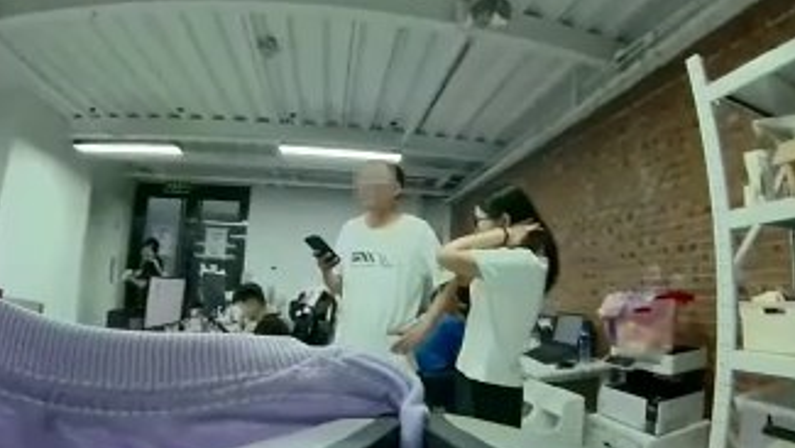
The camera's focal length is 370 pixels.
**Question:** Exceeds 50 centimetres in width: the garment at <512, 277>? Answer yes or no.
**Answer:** no

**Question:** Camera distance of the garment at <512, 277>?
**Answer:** 112.1 centimetres

